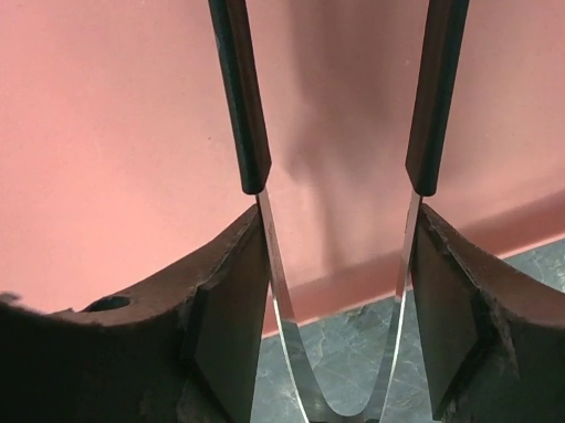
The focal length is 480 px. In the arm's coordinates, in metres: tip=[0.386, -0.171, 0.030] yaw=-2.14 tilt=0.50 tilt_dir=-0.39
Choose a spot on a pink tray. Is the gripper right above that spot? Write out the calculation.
Pink tray: at (60, 169)
Going straight down, the gripper lands at: (346, 188)
Offset right in the picture ≈ -0.105 m
Offset up in the picture ≈ 0.003 m
Picture right, in the arm's axes = (cos(yaw), sin(yaw)) = (cos(-2.14), sin(-2.14)) = (-0.539, -0.842)
Picture up, in the arm's axes = (-sin(yaw), cos(yaw)) = (0.842, -0.539)
Move = offset right × picture right + offset up × picture up = -0.105 × (-0.539, -0.842) + 0.003 × (0.842, -0.539) = (0.059, 0.087) m
Target = tip + move = (0.386, -0.171) + (0.059, 0.087) = (0.445, -0.084) m
Length of the move = √(0.059² + 0.087²) = 0.105 m
Lined up (within 0.02 m)? 0.105 ≥ 0.02, so no
